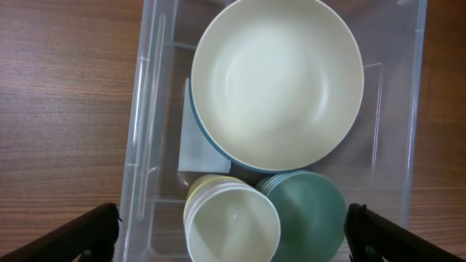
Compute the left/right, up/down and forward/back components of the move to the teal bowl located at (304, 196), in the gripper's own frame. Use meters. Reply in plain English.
It's 0.095m right, 0.144m down and 0.174m forward in the gripper's frame.
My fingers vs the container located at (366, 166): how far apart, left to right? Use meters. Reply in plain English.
0.220m right, roughly.
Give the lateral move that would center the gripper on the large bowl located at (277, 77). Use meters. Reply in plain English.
0.058m right.
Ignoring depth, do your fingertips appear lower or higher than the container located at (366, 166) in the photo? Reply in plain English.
The fingertips are lower in the photo.
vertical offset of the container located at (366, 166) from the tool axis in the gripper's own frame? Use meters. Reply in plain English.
Move the gripper 0.150m down.
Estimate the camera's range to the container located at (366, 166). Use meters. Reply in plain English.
0.388m from the camera.
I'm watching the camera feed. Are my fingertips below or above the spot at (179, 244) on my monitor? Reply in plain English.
In the picture, the fingertips are above the spot at (179, 244).
